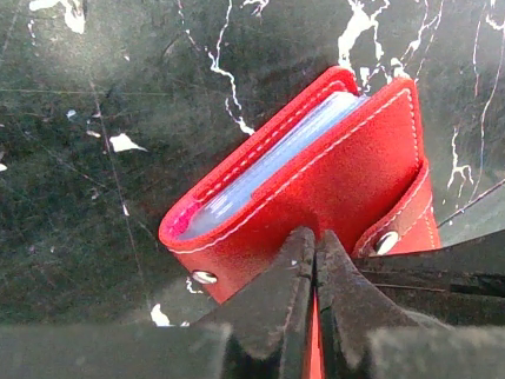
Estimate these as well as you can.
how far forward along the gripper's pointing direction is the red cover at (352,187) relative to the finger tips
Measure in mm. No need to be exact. about 11 millimetres
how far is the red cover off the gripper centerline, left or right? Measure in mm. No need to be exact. right: 12 millimetres
